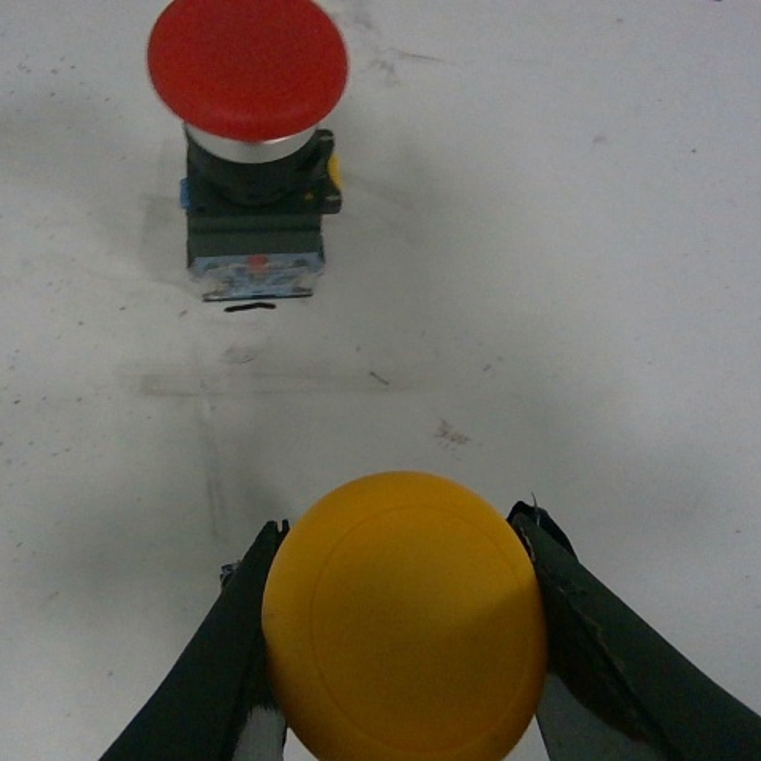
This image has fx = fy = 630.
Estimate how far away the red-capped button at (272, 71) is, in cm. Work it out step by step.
Real size ≈ 3.7 cm
Endpoints: (149, 71), (346, 71)
Size in pixels = 346 − 149 = 197 px
Distance from the camera = focal length × real size / size in pixels = 630 × 3.7 / 197 = 11.8 cm
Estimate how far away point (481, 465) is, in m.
0.172
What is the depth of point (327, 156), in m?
0.149
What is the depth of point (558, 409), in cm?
18.0
